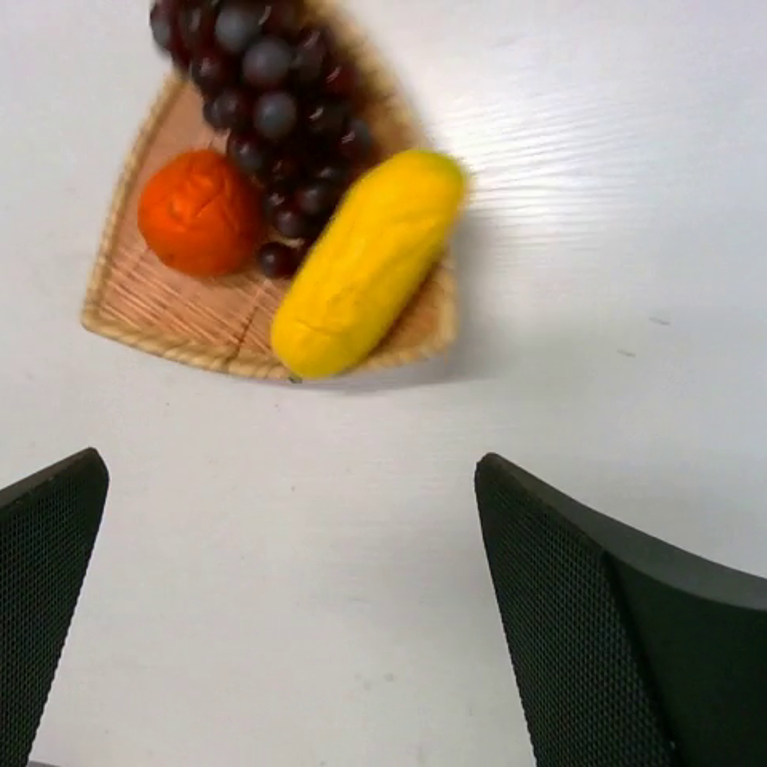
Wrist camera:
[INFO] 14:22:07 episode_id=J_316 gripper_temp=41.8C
Could you work out how far sideways the hand needs to shift to line up with the bowl at <165, 321>?

left: 91 mm

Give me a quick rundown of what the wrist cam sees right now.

A woven basket with a bunch of dark grapes, an orange-red round fruit and a long yellow item sits on a white surface. Two dark textured gripper fingers come in from the lower left and right, open with nothing between them.

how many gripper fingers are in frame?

There are two gripper fingers in frame.

Report the distance the bowl at <165, 321> lies ahead of the fingertips along the gripper's heading.

202 mm

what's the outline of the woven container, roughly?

Roughly triangular, with curved sides

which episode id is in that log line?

J_316

